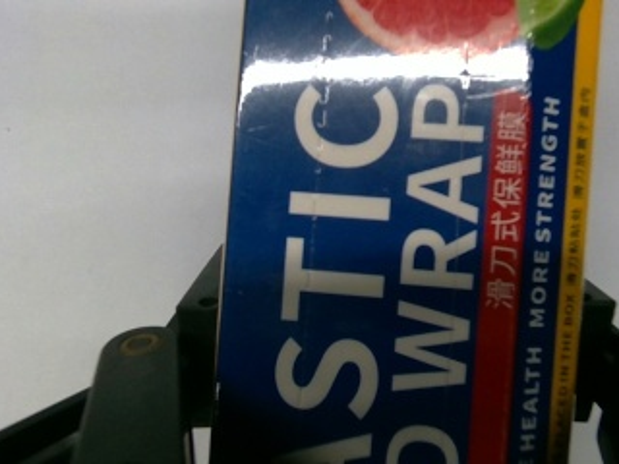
At which pixel can you see the box, and how far away, in centimetres?
[395, 240], 5cm

depth from camera for pixel [82, 364]
Give it in centimetres. No need to be exact.
12

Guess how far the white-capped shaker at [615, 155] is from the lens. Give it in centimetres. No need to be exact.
Can't see any white-capped shaker.

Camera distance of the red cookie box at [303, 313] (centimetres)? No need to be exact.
No red cookie box in this image.

